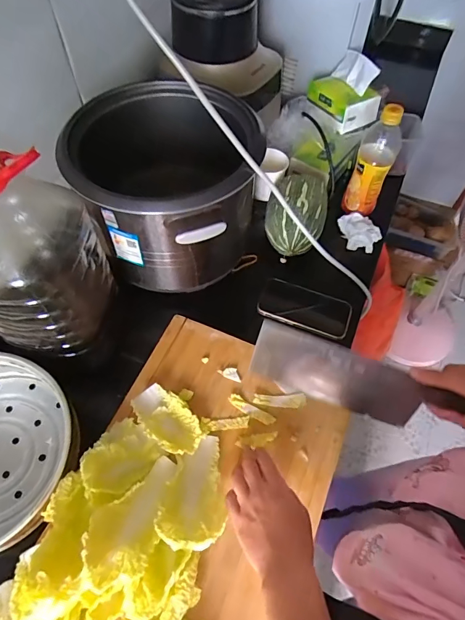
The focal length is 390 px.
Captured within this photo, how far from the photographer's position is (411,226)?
134.8 centimetres

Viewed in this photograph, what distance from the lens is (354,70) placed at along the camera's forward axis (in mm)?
712

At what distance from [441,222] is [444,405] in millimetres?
1248

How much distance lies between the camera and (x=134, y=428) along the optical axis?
0.510 m

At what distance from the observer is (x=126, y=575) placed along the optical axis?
38.1cm

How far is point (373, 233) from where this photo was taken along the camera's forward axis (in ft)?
2.342

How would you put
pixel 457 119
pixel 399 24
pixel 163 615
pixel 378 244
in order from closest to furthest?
pixel 163 615, pixel 378 244, pixel 399 24, pixel 457 119

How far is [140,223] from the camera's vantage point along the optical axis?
1.629 ft

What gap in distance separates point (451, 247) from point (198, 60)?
108.6 centimetres

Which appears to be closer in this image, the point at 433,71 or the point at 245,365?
the point at 245,365

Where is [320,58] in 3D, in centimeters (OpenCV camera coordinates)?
(18.3, -52.4, 81.2)

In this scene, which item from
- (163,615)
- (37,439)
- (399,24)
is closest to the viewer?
(163,615)

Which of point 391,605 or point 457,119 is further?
point 457,119

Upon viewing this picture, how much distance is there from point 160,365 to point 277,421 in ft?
0.624

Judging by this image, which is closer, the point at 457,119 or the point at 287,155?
the point at 287,155

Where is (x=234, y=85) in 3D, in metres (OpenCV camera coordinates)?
(0.004, -0.394, 0.684)

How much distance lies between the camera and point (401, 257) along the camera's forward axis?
141.7 centimetres

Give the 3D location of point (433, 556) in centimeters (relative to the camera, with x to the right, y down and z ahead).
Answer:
(16.1, 19.7, 31.2)

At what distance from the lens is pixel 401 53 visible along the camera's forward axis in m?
1.102

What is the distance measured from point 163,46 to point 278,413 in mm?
454

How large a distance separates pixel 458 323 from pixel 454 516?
4.324 ft

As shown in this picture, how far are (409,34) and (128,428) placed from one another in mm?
1245

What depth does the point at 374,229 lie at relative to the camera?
2.342 feet
